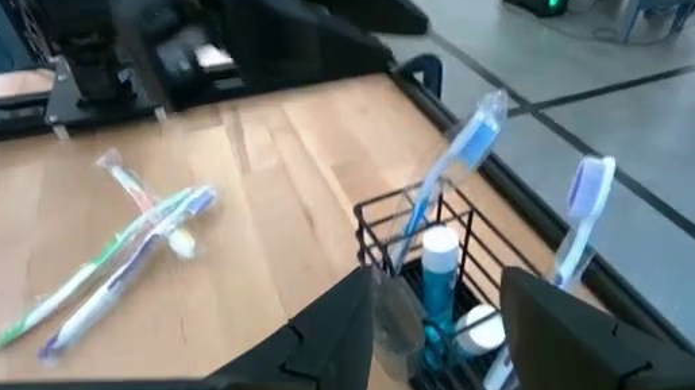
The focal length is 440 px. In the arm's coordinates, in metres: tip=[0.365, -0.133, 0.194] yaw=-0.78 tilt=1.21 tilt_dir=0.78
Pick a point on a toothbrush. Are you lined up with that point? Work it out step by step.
Toothbrush: at (45, 309)
Spot straight below the gripper: below the picture
Offset right in the picture ≈ -0.284 m
Offset up in the picture ≈ 0.131 m
Picture right, in the arm's axes = (cos(yaw), sin(yaw)) = (cos(-0.78), sin(-0.78)) = (0.711, -0.703)
Picture up, in the arm's axes = (-sin(yaw), cos(yaw)) = (0.703, 0.711)
Move = offset right · picture right + offset up · picture up = -0.284 · (0.711, -0.703) + 0.131 · (0.703, 0.711) = (-0.110, 0.293) m
Target = tip + move = (0.365, -0.133) + (-0.110, 0.293) = (0.255, 0.160) m
Length of the move = √((-0.110)² + 0.293²) = 0.313 m
Lined up (within 0.02 m)? 0.313 ≥ 0.02, so no
